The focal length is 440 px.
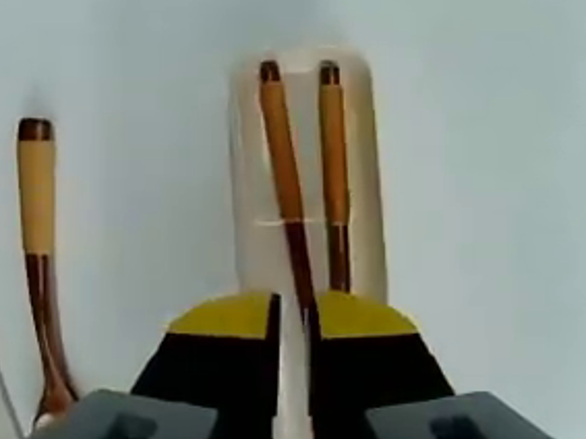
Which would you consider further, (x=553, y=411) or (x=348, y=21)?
(x=553, y=411)

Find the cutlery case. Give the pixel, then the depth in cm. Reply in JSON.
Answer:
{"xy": [305, 156], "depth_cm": 16.7}

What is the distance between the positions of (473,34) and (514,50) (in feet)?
0.083

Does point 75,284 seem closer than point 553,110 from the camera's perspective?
Yes

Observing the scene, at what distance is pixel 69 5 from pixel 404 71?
0.152 m

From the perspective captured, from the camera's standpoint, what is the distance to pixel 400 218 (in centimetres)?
18.1

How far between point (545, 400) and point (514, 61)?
0.184m

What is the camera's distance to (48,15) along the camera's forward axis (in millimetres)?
155

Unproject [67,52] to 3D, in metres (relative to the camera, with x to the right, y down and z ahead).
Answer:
(-0.097, -0.066, 0.158)

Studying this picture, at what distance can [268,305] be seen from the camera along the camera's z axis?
10.4cm

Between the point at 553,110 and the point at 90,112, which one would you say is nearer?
the point at 90,112

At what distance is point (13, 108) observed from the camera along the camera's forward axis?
6.16 inches

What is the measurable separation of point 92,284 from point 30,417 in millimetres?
82

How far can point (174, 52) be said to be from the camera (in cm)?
16.4

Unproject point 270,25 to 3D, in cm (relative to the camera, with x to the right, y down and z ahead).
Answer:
(-0.9, -8.0, 16.8)

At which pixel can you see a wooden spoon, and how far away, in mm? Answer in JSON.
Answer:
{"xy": [36, 245], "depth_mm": 159}

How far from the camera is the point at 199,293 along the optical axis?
0.172 m

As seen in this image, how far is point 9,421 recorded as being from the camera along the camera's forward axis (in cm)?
16.3

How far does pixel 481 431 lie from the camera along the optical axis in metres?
0.063
